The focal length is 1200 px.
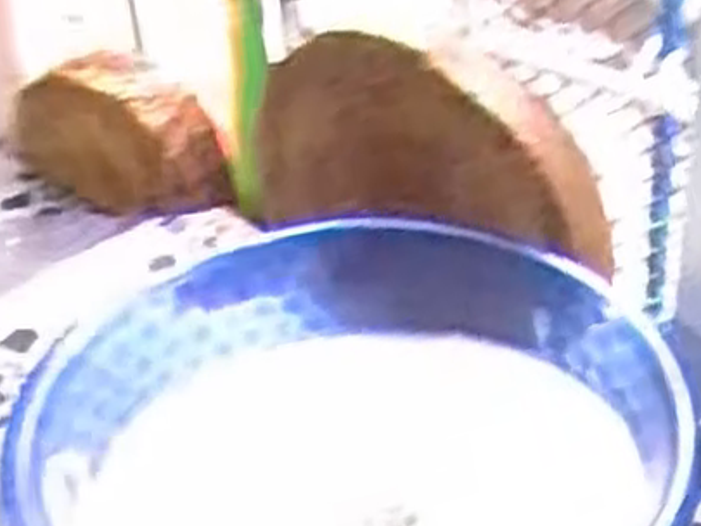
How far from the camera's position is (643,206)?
81.2cm

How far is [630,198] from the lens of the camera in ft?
2.671

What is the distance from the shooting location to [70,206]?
1.131 metres

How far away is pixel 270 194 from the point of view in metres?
0.936

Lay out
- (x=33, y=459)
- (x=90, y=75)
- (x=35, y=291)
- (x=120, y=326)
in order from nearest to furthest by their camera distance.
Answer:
(x=33, y=459)
(x=120, y=326)
(x=35, y=291)
(x=90, y=75)

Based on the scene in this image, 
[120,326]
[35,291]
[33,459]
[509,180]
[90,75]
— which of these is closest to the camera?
[33,459]

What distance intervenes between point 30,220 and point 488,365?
52.5cm

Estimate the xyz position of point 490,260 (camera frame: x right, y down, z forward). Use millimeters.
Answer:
(89, -2, 760)

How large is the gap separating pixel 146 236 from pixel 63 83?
5.74 inches

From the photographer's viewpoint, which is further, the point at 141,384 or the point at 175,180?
the point at 175,180

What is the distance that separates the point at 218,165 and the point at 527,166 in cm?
39.8

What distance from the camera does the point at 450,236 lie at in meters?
0.767

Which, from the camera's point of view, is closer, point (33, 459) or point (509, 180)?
point (33, 459)

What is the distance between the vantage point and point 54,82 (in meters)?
1.056

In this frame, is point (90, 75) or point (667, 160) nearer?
point (667, 160)

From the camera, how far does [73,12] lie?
1252mm

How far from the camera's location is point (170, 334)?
773 mm

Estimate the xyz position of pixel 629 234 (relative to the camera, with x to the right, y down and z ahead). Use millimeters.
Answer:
(195, -21, 832)

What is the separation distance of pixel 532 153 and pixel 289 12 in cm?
33.3

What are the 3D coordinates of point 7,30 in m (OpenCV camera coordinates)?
(-0.362, -0.246, 1.354)

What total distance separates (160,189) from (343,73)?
0.337 meters

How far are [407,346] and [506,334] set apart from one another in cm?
6.6

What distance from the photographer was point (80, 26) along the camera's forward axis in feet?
4.138
